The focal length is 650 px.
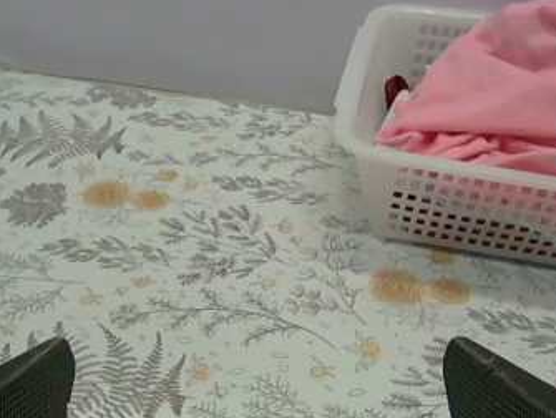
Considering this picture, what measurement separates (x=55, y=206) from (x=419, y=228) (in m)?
0.303

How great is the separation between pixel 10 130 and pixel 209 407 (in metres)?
0.385

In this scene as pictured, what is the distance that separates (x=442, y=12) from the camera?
63.0 cm

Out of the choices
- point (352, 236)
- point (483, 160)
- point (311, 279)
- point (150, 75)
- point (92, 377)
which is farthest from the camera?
point (150, 75)

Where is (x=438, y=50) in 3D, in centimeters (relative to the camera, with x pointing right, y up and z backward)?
(15.1, 14.8, -63.3)

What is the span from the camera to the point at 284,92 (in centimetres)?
72.2

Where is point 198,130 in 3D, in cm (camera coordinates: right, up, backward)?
(-7.9, 7.7, -65.6)

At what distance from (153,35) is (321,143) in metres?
0.227

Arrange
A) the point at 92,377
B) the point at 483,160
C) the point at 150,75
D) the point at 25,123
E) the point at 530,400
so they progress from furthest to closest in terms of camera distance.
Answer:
the point at 150,75
the point at 25,123
the point at 483,160
the point at 92,377
the point at 530,400

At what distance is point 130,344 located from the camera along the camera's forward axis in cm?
44.1

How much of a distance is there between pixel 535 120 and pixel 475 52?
77mm

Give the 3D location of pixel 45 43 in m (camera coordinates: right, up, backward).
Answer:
(-0.265, 0.187, -0.755)

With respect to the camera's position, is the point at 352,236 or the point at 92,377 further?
the point at 352,236

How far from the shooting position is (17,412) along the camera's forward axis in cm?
11.2

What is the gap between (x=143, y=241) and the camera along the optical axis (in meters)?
0.524

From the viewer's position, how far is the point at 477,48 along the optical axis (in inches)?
20.04

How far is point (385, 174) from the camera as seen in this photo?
1.518 ft

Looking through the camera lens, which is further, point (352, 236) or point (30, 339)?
point (352, 236)

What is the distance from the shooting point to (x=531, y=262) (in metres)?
0.519

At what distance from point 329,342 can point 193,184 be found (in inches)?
8.27

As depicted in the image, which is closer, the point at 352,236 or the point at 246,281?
the point at 246,281

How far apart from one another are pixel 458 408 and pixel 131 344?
0.339 metres

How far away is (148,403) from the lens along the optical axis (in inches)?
15.87
